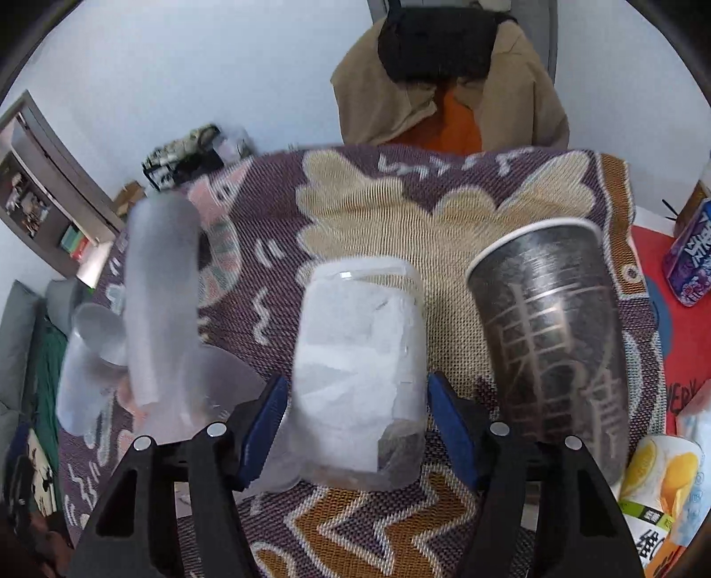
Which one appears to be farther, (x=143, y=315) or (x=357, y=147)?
(x=357, y=147)

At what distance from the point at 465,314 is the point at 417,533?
0.142 meters

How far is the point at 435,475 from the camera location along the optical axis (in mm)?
130

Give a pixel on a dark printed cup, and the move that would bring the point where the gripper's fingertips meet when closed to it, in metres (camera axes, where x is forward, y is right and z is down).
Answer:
[555, 329], offset (-0.043, 0.078, -0.027)

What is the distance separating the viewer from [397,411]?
0.321ft

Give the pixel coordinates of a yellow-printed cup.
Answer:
(662,494)

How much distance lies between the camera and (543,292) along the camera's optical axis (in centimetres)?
9.2

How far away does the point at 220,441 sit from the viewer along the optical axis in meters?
0.069

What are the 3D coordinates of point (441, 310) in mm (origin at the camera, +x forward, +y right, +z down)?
(173, 56, 3)

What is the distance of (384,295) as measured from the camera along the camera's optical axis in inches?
4.69

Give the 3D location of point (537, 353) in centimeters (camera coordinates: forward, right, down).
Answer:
(9.1, 7.3, 1.9)

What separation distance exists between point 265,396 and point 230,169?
0.868 feet

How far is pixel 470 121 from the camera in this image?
1.547 feet

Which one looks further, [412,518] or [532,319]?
[412,518]

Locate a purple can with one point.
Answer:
[693, 262]

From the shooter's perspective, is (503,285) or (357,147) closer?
(503,285)

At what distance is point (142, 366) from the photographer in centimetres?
14.9

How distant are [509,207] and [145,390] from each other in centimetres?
29.6

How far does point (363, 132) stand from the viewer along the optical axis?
2.161 ft

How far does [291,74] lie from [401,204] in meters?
1.405
